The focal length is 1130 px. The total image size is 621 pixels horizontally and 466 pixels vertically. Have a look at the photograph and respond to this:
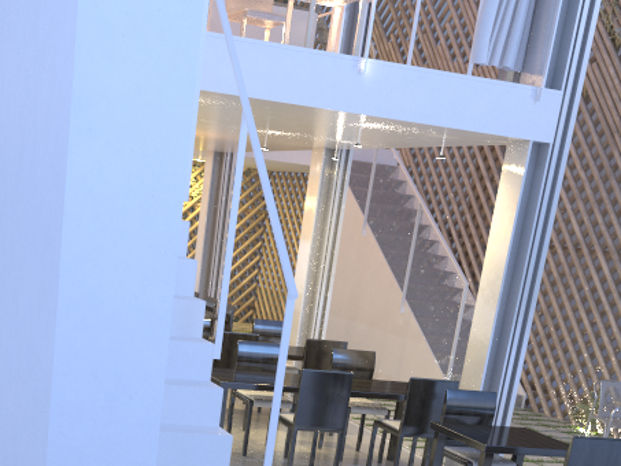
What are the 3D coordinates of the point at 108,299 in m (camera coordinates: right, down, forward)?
(-0.32, 0.10, 1.88)

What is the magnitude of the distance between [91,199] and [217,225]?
5.94 metres

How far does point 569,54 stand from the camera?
4.34 metres

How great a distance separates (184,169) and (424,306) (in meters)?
5.38

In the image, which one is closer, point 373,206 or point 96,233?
point 96,233

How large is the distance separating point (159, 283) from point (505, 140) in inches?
107

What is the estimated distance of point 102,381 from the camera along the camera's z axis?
188cm

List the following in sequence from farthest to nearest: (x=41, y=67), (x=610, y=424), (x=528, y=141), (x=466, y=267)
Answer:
(x=466, y=267)
(x=610, y=424)
(x=528, y=141)
(x=41, y=67)

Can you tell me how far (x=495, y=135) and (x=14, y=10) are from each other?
2151 millimetres

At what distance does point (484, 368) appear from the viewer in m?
4.32

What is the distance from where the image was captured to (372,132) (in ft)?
15.7

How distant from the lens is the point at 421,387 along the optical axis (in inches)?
162

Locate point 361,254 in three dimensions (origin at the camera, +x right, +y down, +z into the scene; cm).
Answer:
(32, 15, 761)

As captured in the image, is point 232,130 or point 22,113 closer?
point 22,113

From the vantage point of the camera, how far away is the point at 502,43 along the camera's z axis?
172 inches

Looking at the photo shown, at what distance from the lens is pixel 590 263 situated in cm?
659

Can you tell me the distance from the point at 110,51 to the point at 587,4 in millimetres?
2796

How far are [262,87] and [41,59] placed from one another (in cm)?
184

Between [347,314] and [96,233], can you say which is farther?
[347,314]

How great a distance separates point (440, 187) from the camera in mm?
7961

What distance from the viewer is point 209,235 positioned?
785 centimetres

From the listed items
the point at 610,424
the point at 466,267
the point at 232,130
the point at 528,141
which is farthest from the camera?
the point at 466,267

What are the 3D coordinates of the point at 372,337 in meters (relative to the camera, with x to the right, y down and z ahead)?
(0.40, 0.64, 7.36)
